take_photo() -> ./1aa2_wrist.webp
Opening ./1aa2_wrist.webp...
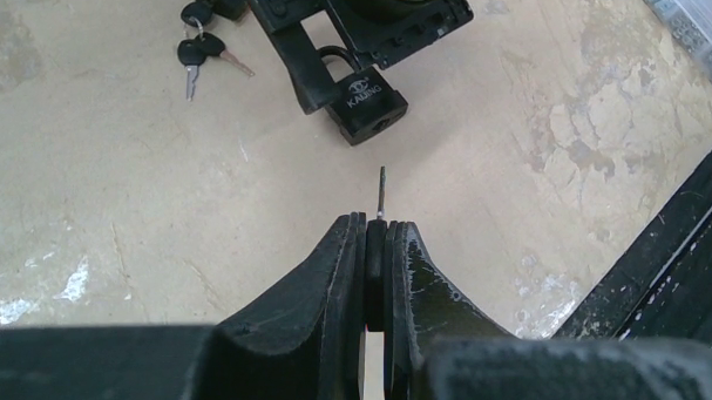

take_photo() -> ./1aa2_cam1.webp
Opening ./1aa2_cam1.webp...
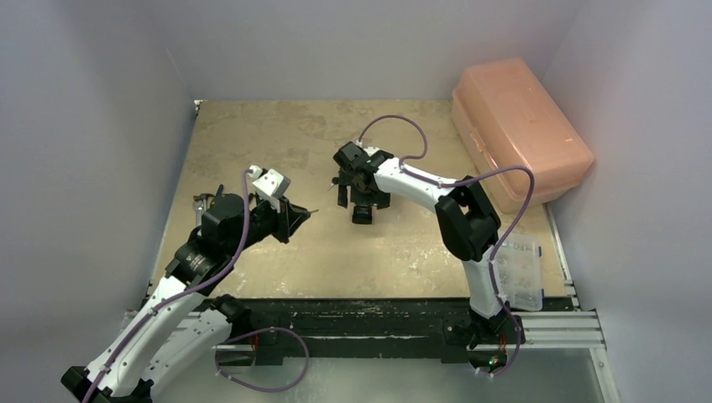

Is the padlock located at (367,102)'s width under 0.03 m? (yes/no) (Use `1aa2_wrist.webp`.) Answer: no
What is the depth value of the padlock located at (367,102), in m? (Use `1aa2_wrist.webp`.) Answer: ~0.408 m
